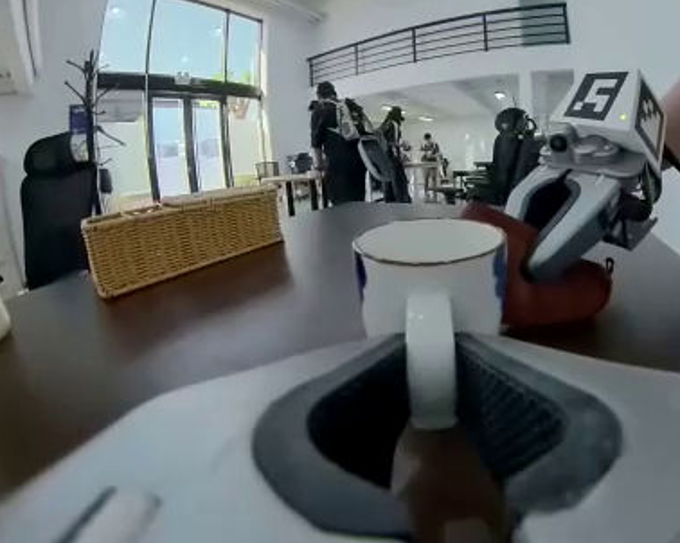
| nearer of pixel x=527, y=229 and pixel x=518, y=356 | pixel x=518, y=356 |
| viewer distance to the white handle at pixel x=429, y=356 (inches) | 3.7 |
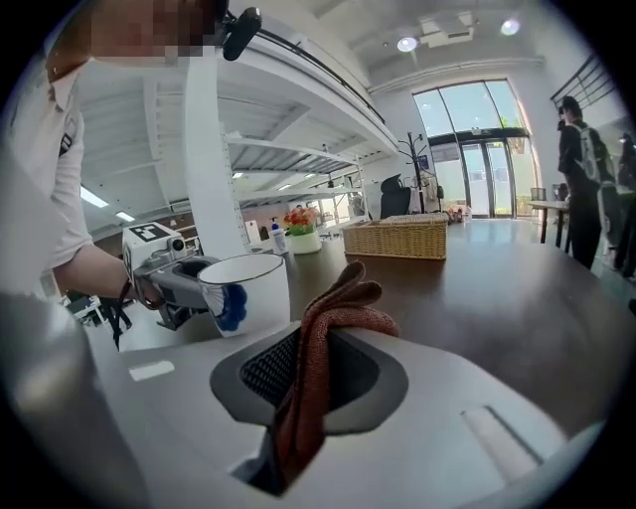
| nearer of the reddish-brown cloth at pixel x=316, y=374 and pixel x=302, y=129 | reddish-brown cloth at pixel x=316, y=374 |
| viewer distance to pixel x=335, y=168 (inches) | 89.1 |
